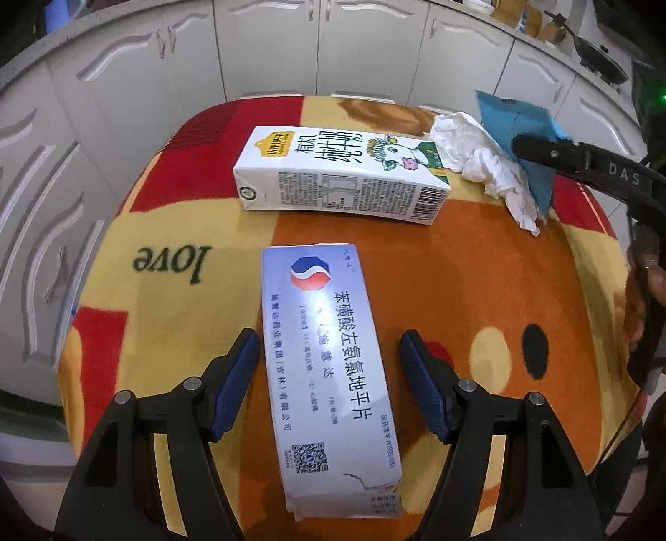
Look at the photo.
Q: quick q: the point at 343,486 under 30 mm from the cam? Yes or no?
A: no
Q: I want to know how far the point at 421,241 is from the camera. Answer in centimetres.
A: approx. 15.1 cm
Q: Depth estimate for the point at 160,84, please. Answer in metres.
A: approx. 0.469 m
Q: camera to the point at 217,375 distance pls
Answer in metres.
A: approx. 0.079 m
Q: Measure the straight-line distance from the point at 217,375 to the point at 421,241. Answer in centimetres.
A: approx. 13.2 cm
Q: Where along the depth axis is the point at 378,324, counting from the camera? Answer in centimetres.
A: approx. 12.5 cm
